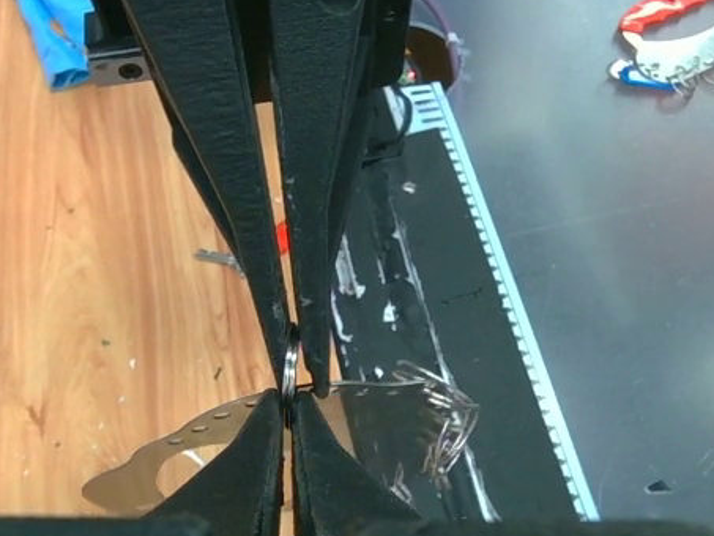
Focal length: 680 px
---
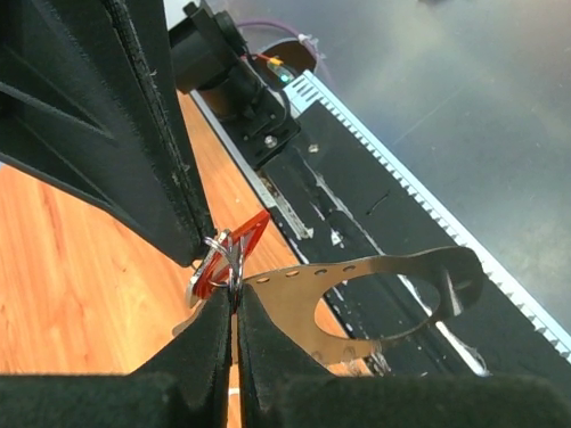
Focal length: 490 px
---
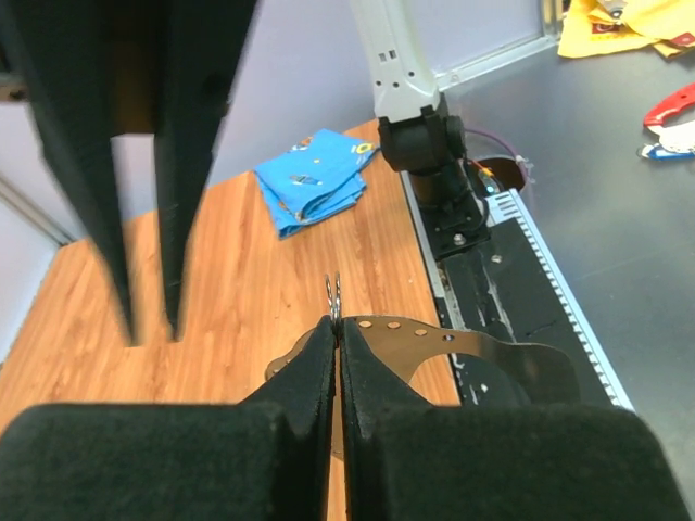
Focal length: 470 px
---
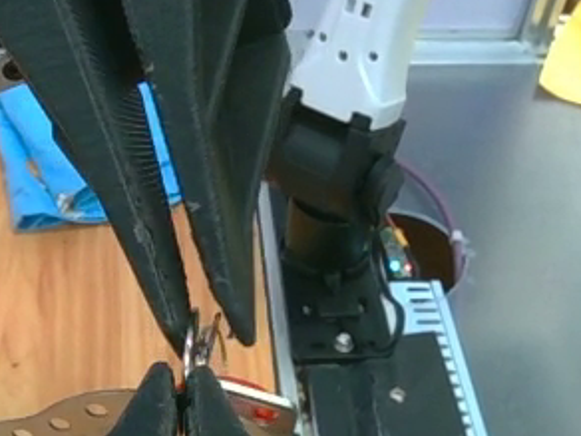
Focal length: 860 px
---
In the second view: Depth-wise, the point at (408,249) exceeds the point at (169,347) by 34.3 cm.
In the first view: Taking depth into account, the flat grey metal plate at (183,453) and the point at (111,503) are 5.4 cm apart.
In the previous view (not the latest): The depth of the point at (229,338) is 59.8 cm.
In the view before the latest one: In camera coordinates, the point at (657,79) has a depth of 60.6 cm.
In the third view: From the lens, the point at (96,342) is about 70.1 cm away.
